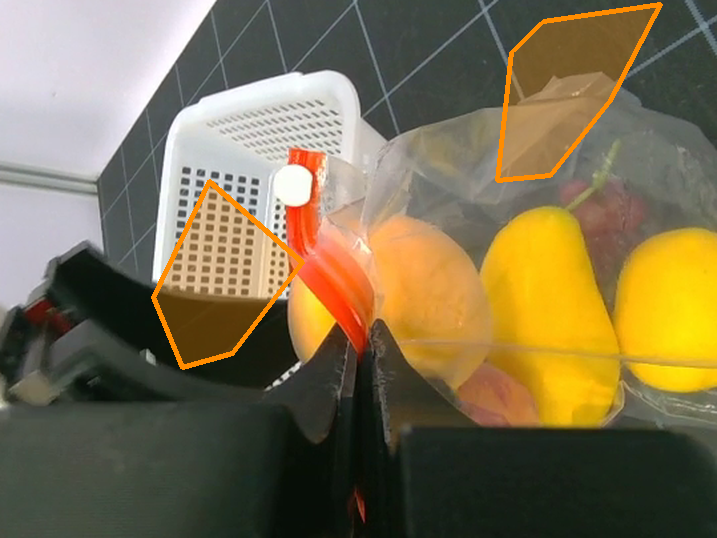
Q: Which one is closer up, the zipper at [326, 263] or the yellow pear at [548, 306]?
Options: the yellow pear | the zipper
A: the zipper
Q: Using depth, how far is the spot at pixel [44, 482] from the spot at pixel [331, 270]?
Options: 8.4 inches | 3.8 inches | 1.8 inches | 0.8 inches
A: 3.8 inches
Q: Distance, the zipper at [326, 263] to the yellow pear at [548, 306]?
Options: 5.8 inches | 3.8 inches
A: 5.8 inches
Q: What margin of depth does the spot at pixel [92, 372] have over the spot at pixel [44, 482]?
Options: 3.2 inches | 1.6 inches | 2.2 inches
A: 3.2 inches
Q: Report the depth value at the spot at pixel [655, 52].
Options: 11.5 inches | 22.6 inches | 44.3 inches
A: 11.5 inches
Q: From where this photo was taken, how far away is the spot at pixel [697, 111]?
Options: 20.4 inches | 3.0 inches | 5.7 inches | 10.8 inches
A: 10.8 inches
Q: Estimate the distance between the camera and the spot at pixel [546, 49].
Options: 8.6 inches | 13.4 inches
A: 13.4 inches
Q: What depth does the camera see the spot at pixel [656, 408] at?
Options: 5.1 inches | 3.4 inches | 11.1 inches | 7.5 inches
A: 11.1 inches
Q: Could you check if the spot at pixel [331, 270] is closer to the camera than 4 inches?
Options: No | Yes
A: No
